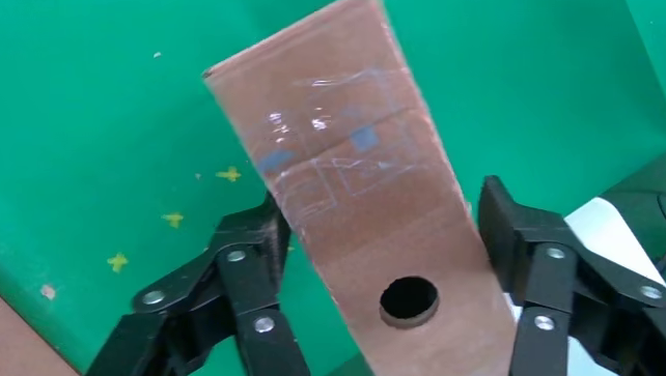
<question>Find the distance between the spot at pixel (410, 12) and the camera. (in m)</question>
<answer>0.353 m</answer>
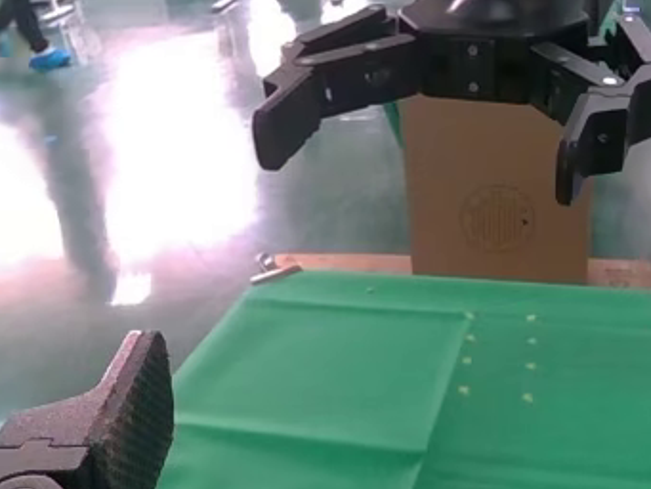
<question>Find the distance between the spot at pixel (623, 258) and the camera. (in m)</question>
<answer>2.368 m</answer>
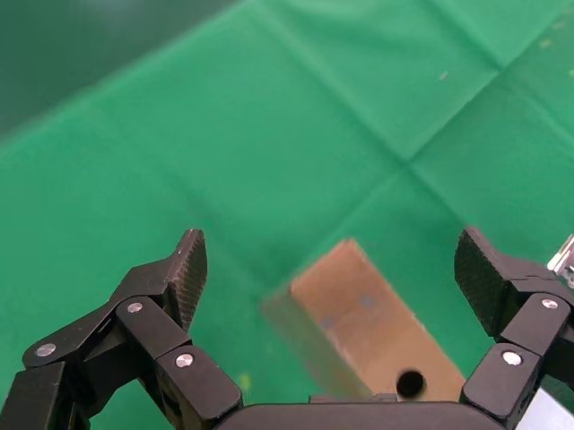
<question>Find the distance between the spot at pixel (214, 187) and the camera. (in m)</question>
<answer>0.480 m</answer>
